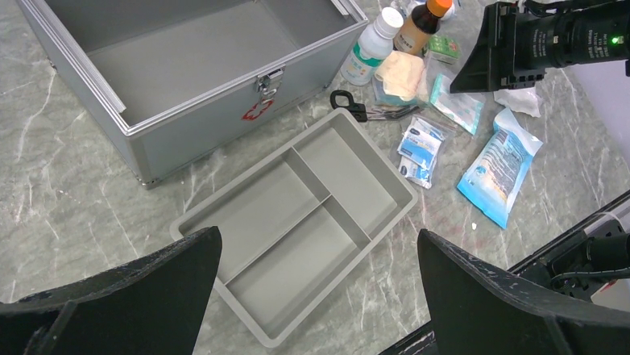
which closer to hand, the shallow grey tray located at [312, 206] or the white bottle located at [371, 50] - The shallow grey tray.
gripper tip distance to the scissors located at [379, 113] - 352 millimetres.
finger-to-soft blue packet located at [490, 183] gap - 415 millimetres.
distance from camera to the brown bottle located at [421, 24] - 460 millimetres.
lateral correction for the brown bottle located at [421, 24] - Right.
